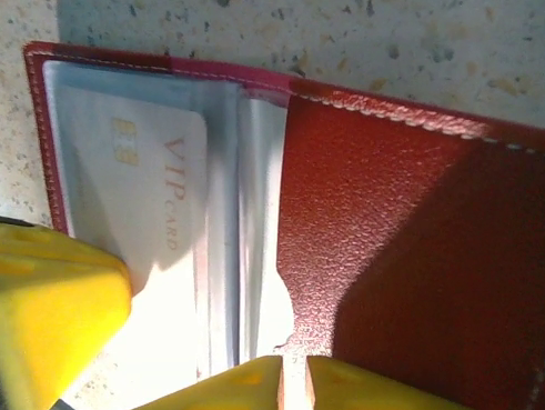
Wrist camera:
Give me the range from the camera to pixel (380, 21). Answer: roughly 8.0 cm
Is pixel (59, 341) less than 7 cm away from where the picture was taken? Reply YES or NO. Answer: NO
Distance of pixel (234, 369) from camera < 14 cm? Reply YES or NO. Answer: YES
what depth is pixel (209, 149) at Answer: roughly 9.7 cm
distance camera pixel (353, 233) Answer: roughly 8.8 cm
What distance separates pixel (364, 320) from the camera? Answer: roughly 9.2 cm
